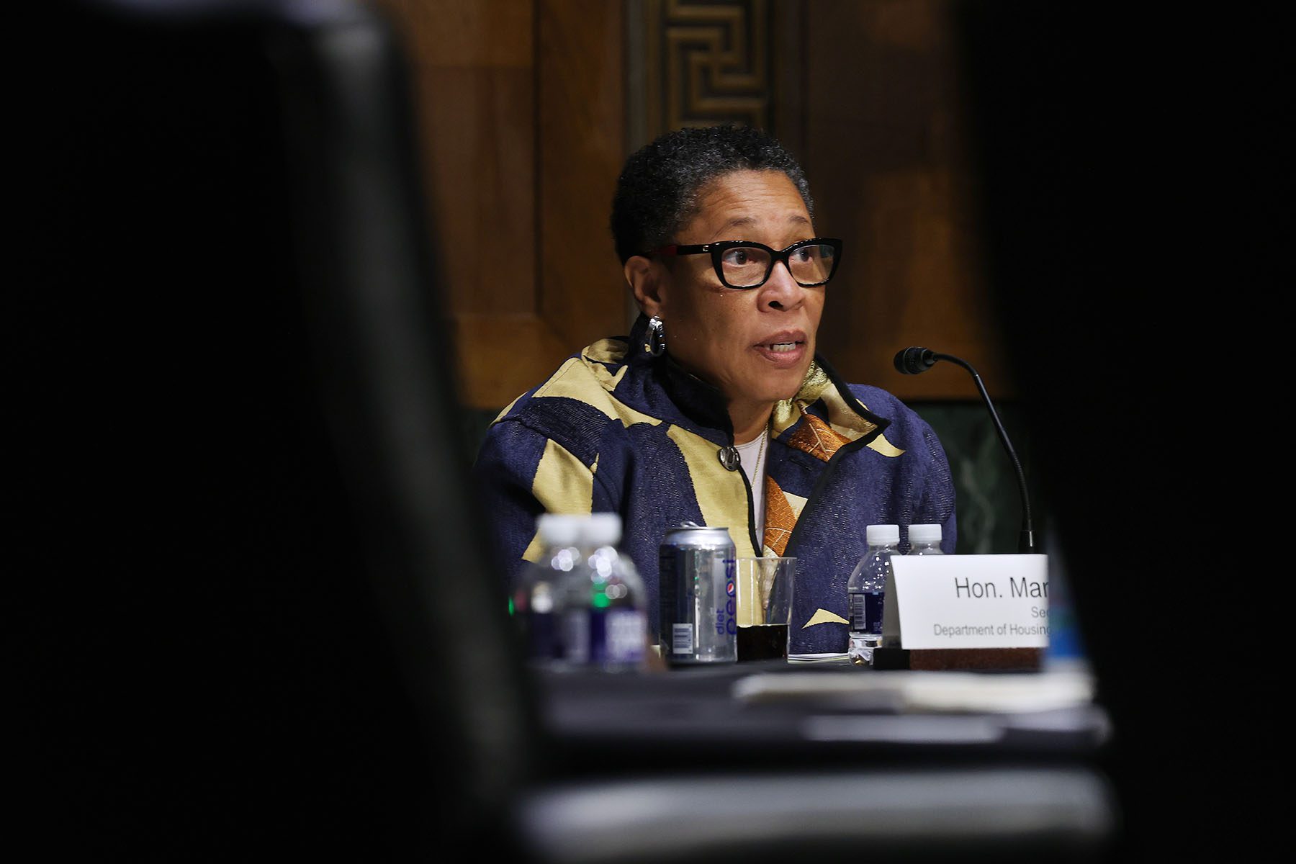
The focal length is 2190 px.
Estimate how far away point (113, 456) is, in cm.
111.6
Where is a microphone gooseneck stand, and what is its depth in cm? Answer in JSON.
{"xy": [927, 363], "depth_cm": 215.5}
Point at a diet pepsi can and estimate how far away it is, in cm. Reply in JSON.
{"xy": [698, 596], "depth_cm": 177.5}
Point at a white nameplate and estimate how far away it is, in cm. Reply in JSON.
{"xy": [972, 600], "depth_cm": 176.5}
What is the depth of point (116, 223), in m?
1.103
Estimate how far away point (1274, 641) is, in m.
1.180
